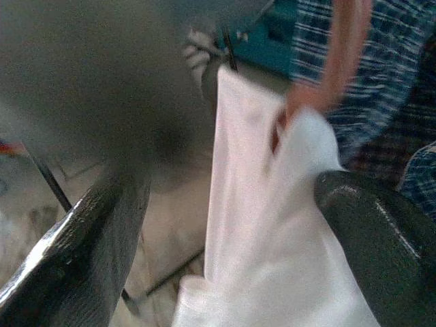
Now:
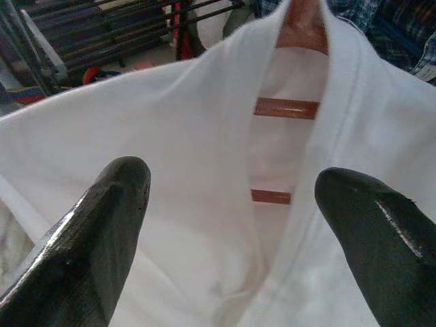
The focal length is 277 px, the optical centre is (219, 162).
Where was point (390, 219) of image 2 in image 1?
on the gripper
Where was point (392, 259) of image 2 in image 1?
on the gripper
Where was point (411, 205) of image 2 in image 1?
on the gripper
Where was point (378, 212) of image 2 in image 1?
on the gripper
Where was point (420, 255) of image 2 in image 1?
on the gripper
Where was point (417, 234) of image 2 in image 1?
on the gripper
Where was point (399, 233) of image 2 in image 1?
on the gripper
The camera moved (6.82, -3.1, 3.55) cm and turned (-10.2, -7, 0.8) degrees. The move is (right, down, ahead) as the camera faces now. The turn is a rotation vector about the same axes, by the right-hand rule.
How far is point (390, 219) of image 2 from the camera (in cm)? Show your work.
Same point in image 1: it moves with the camera, so can't triangulate
Depth ≈ 6.6 cm
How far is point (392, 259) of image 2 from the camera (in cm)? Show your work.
Same point in image 1: it moves with the camera, so can't triangulate
Depth ≈ 6.5 cm
